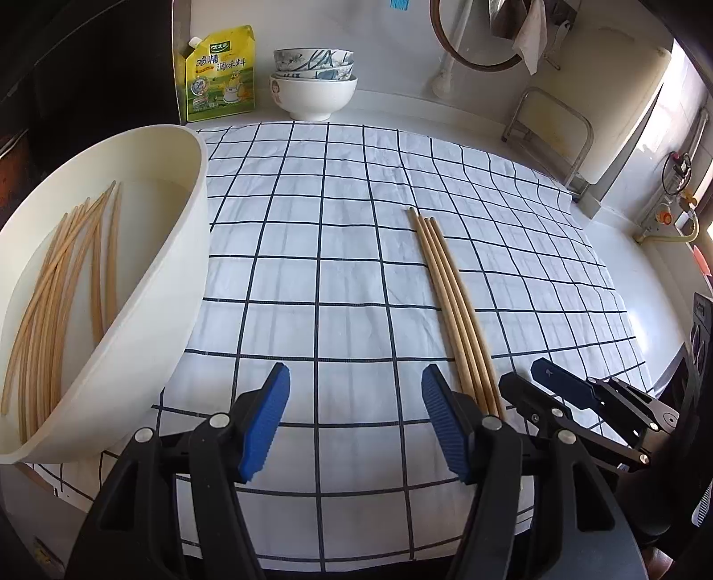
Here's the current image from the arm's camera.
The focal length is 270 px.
Question: Judge whether pixel <327, 398> lies more than 0.11 m away from the camera.
1: No 2: Yes
Answer: 2

Question: How far does the camera sit from pixel <383, 156>?
1: 0.590 m 2: 0.307 m 3: 0.159 m 4: 1.135 m
Answer: 2

Question: How far off is pixel <238, 315> from whoever took this picture?
1: 0.166 m 2: 0.262 m
Answer: 1

Question: How far is pixel <289, 98> from me, looking through this camera?
1: 0.425 m 2: 0.304 m
Answer: 2

Question: Find the depth of pixel <301, 220>.
1: 0.320 m 2: 0.222 m 3: 0.460 m 4: 0.154 m
Answer: 2

Question: I'd like to know the distance between pixel <289, 98> and pixel <388, 476>.
1: 0.735 m 2: 0.435 m
Answer: 2

